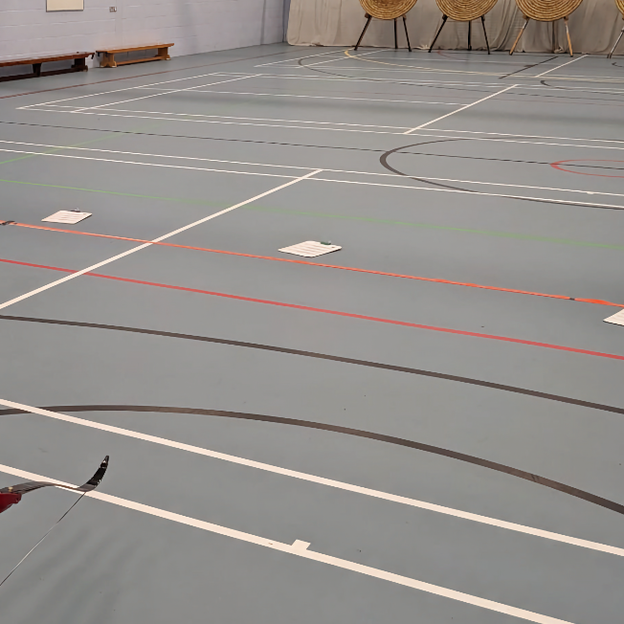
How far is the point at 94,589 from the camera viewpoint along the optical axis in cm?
244

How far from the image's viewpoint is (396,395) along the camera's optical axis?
3.72 m

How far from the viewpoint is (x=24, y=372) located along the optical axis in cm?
376

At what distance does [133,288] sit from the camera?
16.0 ft

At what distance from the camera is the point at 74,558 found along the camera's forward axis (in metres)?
2.56

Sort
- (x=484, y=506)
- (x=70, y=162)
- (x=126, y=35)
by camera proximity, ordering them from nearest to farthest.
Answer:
1. (x=484, y=506)
2. (x=70, y=162)
3. (x=126, y=35)

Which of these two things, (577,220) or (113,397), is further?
(577,220)

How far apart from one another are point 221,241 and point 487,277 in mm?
1539

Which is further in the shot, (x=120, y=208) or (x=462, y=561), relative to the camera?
(x=120, y=208)

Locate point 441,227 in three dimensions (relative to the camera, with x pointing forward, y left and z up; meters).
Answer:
(6.33, -0.81, 0.53)

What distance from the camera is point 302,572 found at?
2.57 m

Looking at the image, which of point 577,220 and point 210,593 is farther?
point 577,220

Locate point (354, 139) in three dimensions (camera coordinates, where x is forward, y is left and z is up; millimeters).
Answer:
(9472, -399, 1637)

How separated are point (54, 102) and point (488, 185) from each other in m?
5.97

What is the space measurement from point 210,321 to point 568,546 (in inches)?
83.1

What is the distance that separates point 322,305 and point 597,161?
473 centimetres

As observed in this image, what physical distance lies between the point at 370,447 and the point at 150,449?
723 mm

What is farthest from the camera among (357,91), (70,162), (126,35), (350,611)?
(126,35)

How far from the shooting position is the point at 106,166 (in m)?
7.86

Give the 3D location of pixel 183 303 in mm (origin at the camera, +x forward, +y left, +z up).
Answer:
(4666, 609, 39)

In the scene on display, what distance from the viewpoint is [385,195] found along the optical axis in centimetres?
713

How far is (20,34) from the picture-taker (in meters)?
13.8

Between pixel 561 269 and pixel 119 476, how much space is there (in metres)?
3.24
